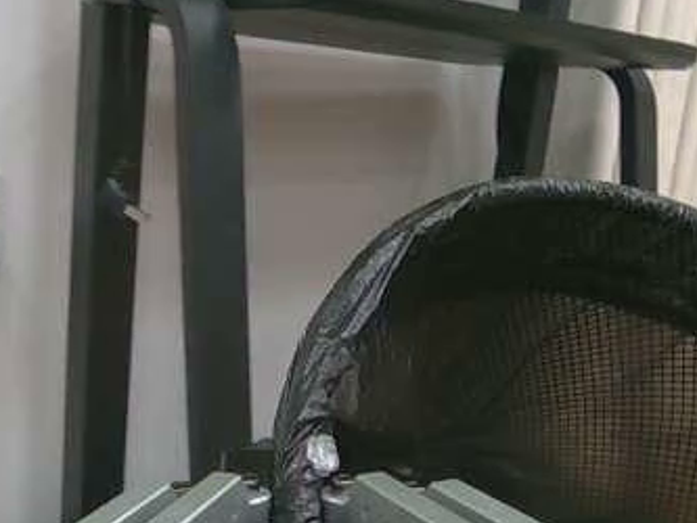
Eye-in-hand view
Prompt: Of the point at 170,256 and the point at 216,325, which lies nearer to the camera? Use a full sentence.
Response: Between the point at 170,256 and the point at 216,325, the one that comes first in depth is the point at 216,325.

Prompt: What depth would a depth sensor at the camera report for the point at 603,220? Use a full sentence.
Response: Judging by eye, the point at 603,220 is 26.4 cm from the camera.

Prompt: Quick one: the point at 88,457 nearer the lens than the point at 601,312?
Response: no

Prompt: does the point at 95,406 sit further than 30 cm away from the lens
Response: yes

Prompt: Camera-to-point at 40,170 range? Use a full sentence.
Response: In camera coordinates, the point at 40,170 has a depth of 70.9 cm.

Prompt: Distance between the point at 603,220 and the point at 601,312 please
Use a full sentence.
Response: The Euclidean distance from the point at 603,220 to the point at 601,312 measures 4.0 cm.

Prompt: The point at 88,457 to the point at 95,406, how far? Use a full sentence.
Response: The Euclidean distance from the point at 88,457 to the point at 95,406 measures 4.3 cm.

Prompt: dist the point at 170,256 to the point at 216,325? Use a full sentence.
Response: The actual distance between the point at 170,256 and the point at 216,325 is close to 31.7 cm.

